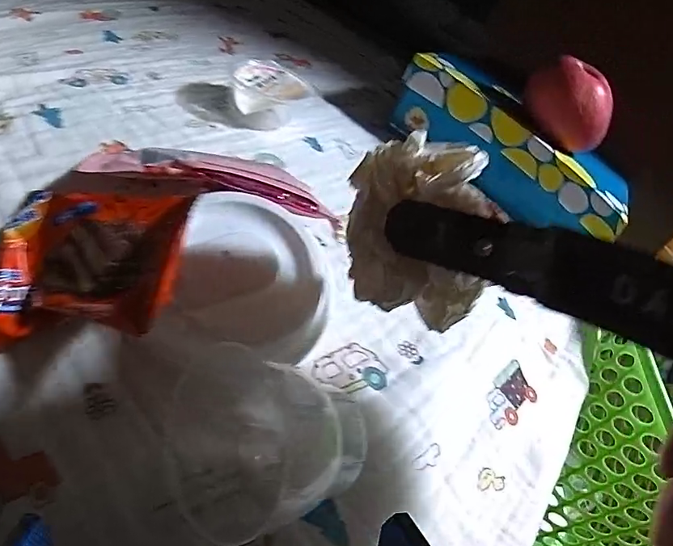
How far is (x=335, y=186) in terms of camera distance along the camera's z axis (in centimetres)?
34.9

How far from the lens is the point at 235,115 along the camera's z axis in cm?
36.2

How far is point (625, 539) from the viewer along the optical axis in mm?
317

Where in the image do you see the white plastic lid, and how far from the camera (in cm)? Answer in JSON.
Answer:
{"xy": [254, 277], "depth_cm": 21.1}

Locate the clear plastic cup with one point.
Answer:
(262, 438)

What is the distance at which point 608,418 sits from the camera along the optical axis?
33.5 cm

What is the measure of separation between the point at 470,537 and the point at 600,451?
197 mm

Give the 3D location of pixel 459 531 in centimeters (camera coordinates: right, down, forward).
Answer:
(6.2, 11.2, 20.1)

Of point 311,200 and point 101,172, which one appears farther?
point 311,200

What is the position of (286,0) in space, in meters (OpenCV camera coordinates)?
(-0.049, -0.435, 0.703)

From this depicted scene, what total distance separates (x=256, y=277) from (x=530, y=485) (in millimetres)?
181

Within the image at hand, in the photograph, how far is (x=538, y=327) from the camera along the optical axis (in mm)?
345

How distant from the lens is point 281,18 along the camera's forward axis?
0.610m

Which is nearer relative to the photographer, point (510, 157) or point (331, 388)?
point (331, 388)

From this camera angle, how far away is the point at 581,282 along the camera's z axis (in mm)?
103

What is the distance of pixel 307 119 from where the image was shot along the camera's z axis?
408 mm

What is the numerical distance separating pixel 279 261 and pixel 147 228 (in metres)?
0.063

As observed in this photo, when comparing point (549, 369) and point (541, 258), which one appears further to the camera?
point (549, 369)

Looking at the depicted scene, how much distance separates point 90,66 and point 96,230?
0.813 feet
